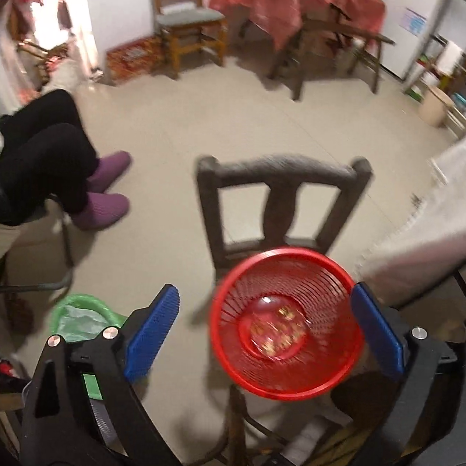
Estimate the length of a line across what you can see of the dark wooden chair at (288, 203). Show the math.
Real size ≈ 25.1 cm
Endpoints: (202, 221), (366, 187)
Apparent size = sqrt((366 - 202)^2 + (221 - 187)^2) = 167 px
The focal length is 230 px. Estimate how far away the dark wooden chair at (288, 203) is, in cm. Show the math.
Distance from the camera = focal length * real size / apparent size = 230 * 25.1 / 167 = 34.6 cm
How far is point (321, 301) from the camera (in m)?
0.355
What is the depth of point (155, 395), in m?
0.491
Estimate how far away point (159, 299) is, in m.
0.093
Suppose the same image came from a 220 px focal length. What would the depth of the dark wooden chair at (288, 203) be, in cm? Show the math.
Distance from the camera = focal length * real size / apparent size = 220 * 25.1 / 167 = 33.1 cm
